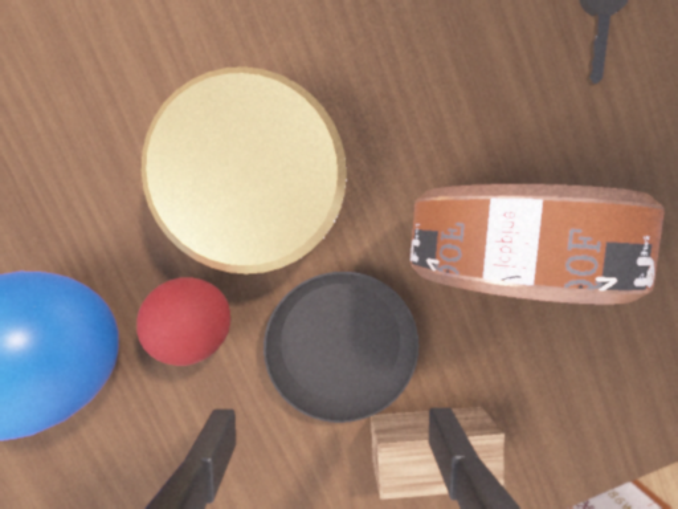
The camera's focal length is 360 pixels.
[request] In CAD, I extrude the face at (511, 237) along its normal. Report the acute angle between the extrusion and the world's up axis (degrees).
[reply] 32
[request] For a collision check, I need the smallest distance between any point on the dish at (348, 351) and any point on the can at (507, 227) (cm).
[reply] 1.9
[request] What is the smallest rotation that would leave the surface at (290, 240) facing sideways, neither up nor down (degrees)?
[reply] 90
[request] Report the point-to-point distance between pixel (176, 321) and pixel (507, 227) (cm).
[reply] 12.8
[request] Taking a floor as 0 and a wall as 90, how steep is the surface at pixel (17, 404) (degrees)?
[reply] 37
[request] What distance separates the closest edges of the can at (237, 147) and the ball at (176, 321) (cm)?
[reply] 1.1
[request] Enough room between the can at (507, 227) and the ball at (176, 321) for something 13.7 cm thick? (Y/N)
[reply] N.
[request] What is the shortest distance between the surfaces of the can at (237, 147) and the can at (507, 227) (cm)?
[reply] 3.0
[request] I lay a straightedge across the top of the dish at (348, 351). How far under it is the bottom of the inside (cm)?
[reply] 0.9
